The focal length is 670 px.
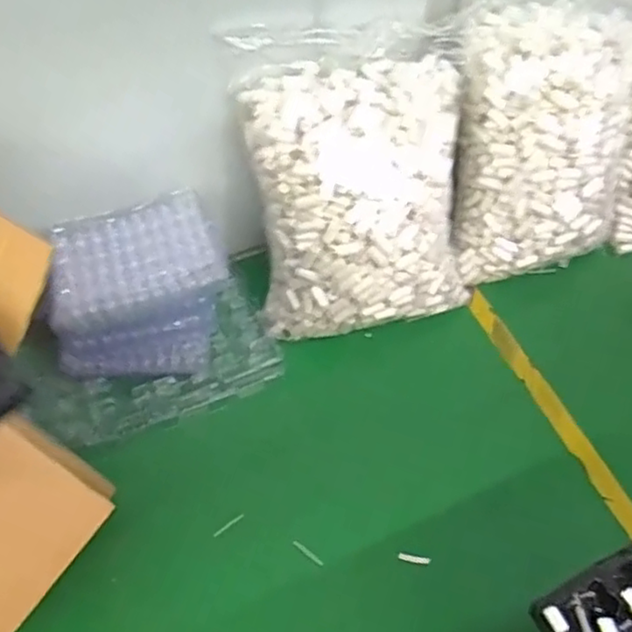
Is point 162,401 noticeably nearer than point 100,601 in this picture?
No

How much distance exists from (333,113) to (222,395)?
55.3 cm

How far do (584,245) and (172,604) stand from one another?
42.06 inches

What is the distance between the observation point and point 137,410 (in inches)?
49.64

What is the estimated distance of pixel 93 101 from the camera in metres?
1.117

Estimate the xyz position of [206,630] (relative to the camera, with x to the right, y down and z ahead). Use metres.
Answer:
(-0.173, 0.496, 1.058)

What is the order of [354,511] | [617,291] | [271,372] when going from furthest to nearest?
[617,291] → [271,372] → [354,511]

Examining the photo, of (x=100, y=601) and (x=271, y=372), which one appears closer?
(x=100, y=601)

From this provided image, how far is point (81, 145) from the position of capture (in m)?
1.142

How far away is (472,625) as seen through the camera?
1.024m

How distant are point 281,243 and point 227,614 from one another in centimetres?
64.0

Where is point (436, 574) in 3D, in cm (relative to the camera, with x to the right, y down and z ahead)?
(19.4, 41.7, 108.2)

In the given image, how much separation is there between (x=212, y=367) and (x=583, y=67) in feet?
2.821

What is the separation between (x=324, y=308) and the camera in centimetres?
126.1

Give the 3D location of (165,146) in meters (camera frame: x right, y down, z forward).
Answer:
(-0.267, -0.301, 1.193)

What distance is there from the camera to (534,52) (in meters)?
1.151

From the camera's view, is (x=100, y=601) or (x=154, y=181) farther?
(x=154, y=181)

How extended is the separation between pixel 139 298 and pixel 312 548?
1.671 ft

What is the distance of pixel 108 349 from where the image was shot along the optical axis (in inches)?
47.92

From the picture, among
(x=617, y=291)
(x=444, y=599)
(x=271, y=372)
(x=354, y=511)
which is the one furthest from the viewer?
(x=617, y=291)

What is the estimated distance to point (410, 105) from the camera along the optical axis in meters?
1.185

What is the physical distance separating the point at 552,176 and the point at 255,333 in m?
0.650

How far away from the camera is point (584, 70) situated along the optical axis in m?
1.155
